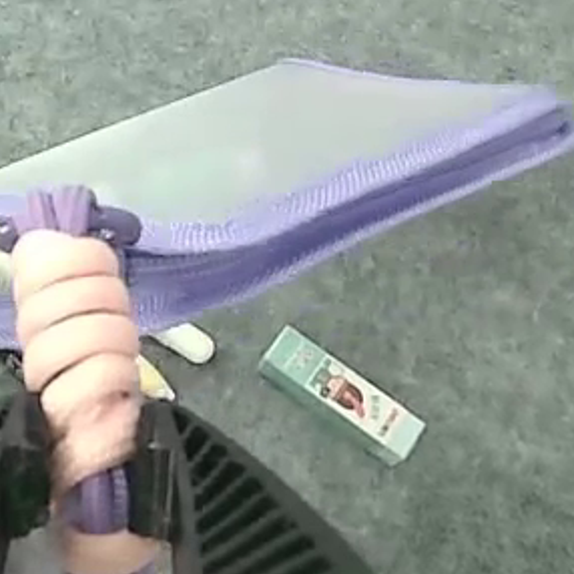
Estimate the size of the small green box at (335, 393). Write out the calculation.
Actual size ≈ 5.9 cm
Opposite edges: (269, 346), (411, 447)
Size in the image = √((411 - 269)² + (447 - 346)²) = 174 px
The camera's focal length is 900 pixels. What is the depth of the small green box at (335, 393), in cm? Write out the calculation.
Depth = focal length × actual size / size in the image = 900 × 5.9 / 174 = 30.5 cm
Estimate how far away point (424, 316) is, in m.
0.346
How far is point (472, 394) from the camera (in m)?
0.335
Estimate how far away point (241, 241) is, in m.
0.202
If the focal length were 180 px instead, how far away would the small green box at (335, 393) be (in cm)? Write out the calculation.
Depth = focal length × actual size / size in the image = 180 × 5.9 / 174 = 6.1 cm
